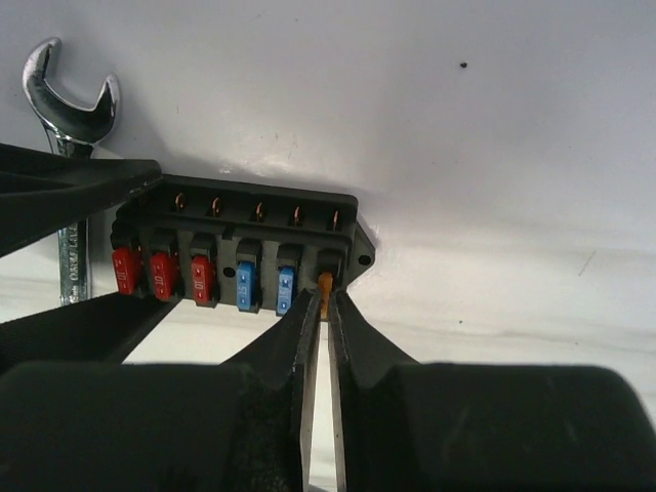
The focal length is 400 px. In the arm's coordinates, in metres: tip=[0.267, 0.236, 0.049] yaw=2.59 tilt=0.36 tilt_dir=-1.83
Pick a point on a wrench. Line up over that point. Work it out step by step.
Wrench: pixel (76, 128)
Where the gripper would land: (317, 289)
Gap right in the image: about -0.098 m
Gap up in the image: about 0.052 m
Image right, in the arm's axes = (cos(yaw), sin(yaw)) = (cos(2.59), sin(2.59)) = (-0.852, 0.524)
Image up, in the arm's axes = (-sin(yaw), cos(yaw)) = (-0.524, -0.852)
Move = gap right * image right + gap up * image up = -0.098 * (-0.852, 0.524) + 0.052 * (-0.524, -0.852) = (0.056, -0.096) m
Target = tip + move = (0.267, 0.236) + (0.056, -0.096) = (0.323, 0.140) m
Distance to move = sqrt(0.056^2 + (-0.096)^2) = 0.111 m
Lined up before the move (within 0.02 m)? 0.111 >= 0.02, so no
